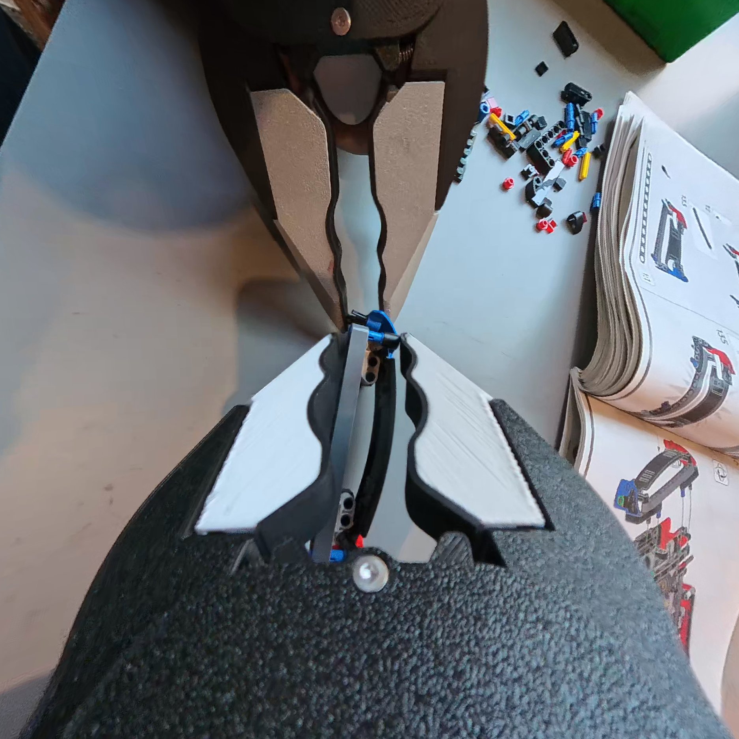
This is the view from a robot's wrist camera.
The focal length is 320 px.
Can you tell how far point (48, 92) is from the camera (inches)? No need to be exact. approx. 6 inches
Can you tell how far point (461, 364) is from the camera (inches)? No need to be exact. approx. 8 inches
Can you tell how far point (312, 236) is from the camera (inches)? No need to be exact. approx. 5 inches
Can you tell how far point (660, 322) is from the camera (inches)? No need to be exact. approx. 8 inches
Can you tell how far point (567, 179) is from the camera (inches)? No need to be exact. approx. 10 inches
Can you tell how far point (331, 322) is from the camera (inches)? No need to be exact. approx. 7 inches
